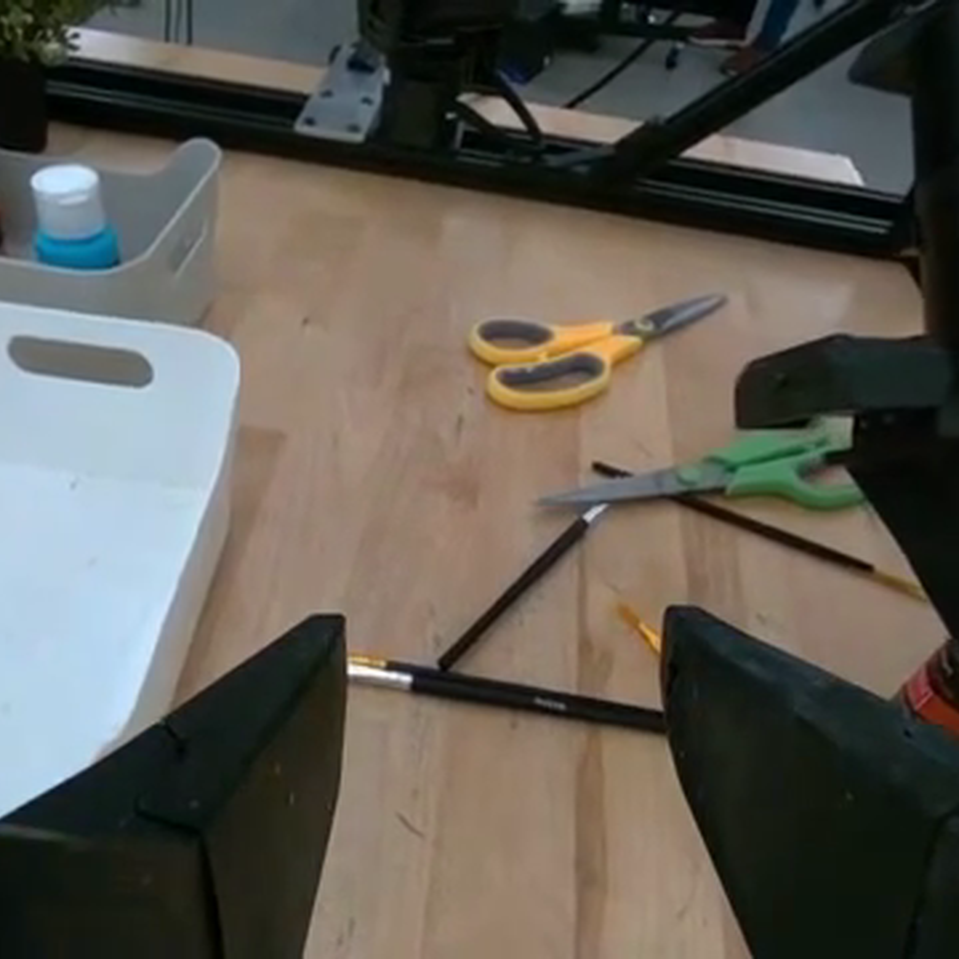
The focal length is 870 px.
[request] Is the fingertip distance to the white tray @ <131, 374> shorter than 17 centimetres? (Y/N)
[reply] N
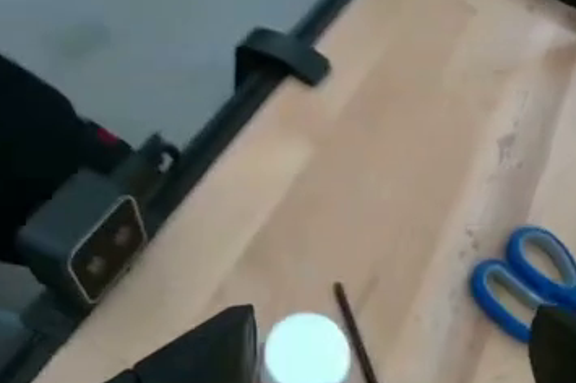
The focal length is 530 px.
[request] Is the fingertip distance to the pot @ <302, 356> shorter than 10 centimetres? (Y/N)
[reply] Y
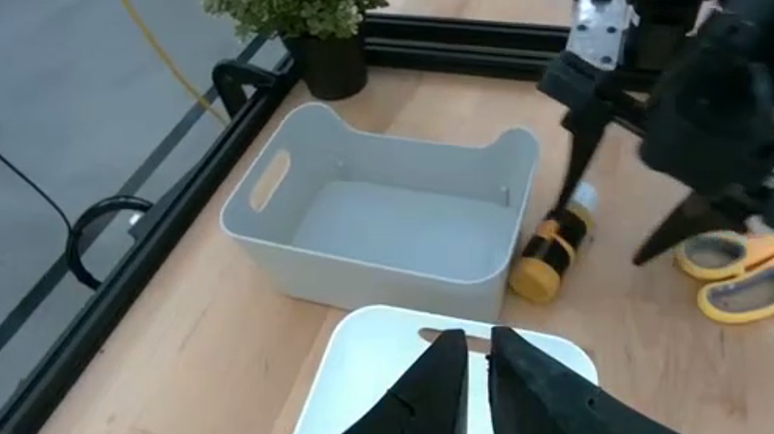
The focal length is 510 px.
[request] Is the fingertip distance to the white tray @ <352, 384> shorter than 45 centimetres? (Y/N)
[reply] Y
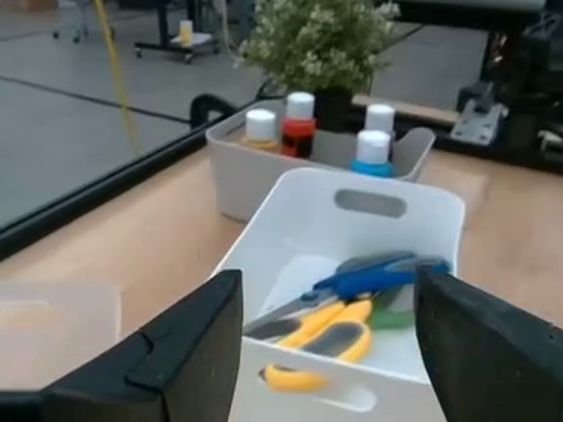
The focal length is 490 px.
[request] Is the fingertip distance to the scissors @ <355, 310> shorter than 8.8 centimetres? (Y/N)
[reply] N
